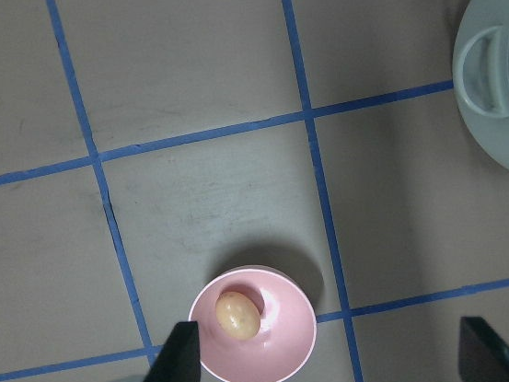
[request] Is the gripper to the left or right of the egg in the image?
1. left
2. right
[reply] 2
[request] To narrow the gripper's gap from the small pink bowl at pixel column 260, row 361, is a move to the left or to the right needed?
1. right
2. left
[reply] 2
